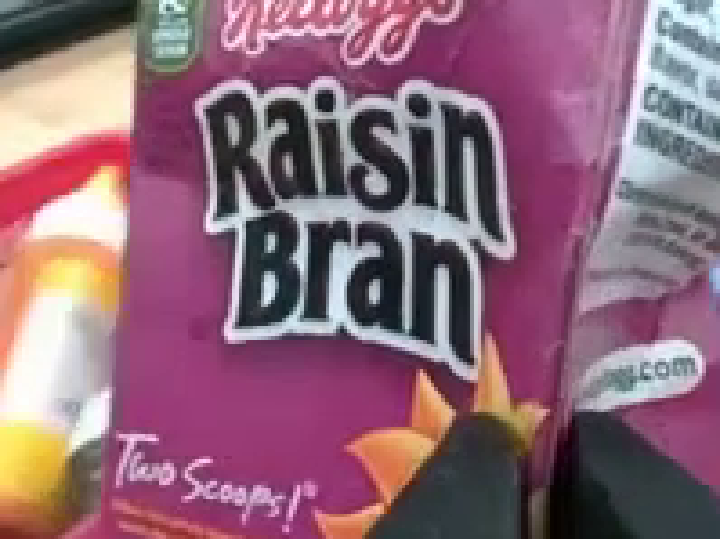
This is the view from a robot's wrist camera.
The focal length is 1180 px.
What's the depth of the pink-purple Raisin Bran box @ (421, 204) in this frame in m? 0.11 meters.
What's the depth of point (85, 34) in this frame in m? 0.58 meters.
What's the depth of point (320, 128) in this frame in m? 0.12 meters.
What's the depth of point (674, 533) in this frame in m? 0.08 meters.
